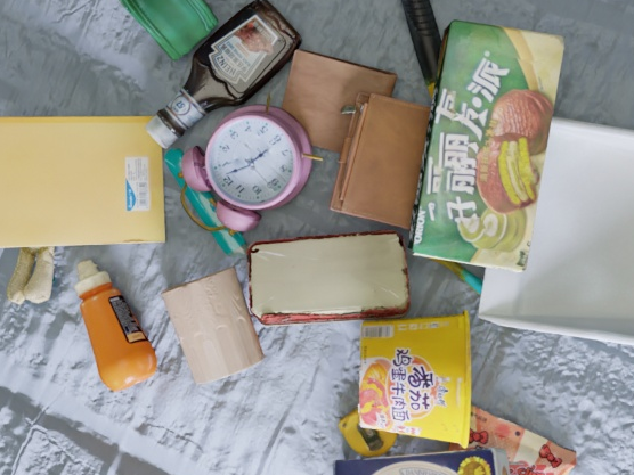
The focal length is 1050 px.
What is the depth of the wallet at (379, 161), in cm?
109.7
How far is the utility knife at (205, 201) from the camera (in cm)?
117.3
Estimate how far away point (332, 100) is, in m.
1.13
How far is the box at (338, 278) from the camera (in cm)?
110.6
